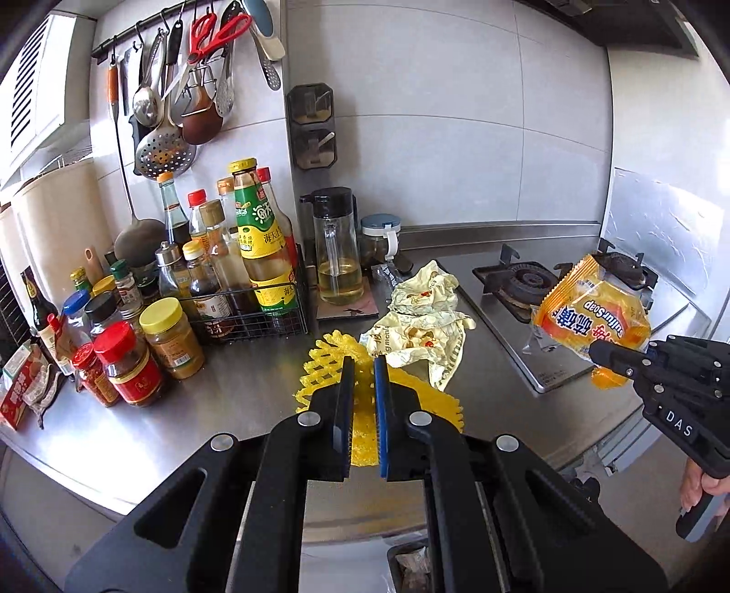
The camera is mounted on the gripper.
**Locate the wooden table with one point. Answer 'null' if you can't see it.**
null

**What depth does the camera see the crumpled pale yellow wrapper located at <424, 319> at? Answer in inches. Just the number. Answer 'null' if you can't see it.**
14.5

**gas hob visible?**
Yes.

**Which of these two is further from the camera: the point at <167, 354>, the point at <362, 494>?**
point at <167, 354>

